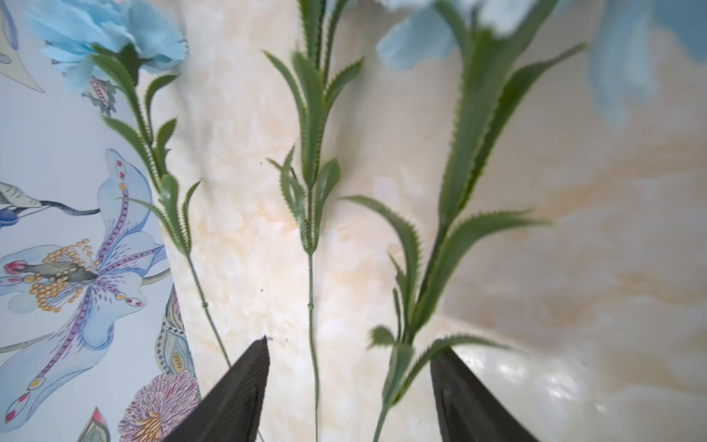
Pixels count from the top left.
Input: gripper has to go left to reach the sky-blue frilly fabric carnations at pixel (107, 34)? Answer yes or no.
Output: Yes.
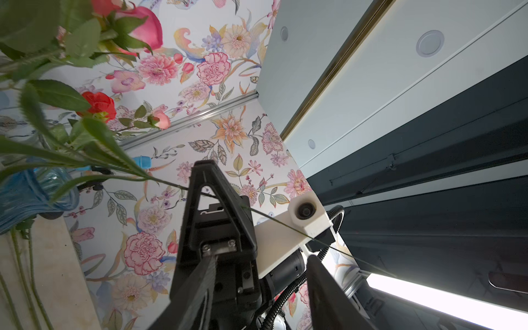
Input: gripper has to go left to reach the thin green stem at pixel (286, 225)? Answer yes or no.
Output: No.
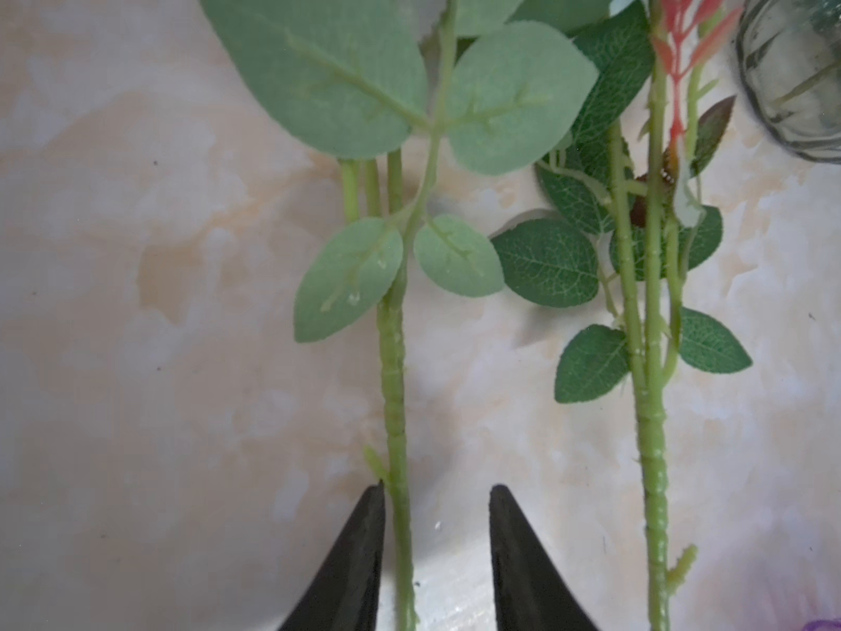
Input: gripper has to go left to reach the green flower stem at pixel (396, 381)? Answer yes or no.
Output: Yes.
